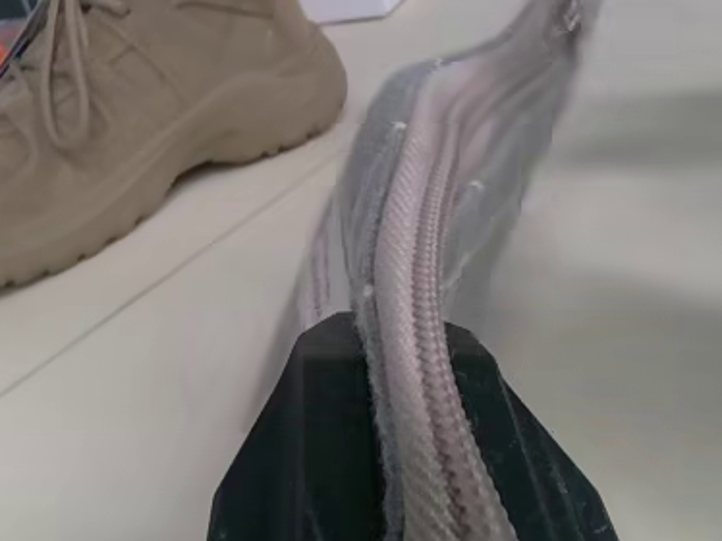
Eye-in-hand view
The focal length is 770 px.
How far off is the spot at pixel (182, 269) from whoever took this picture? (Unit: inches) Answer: about 12.1 in
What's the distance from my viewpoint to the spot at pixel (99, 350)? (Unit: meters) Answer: about 0.266 m
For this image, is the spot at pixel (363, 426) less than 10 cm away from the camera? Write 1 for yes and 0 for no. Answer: 1
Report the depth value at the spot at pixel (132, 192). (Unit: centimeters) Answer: about 33.8 cm
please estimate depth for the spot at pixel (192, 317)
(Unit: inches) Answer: about 10.8 in
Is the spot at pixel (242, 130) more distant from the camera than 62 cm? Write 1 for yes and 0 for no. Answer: 0
